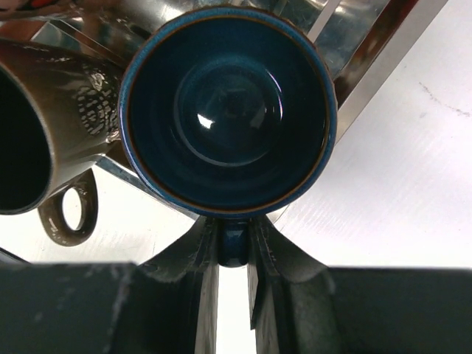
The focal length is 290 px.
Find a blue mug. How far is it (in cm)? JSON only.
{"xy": [228, 106], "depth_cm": 13.0}
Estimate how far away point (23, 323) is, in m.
0.030
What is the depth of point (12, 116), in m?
0.143
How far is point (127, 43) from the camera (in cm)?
16.6
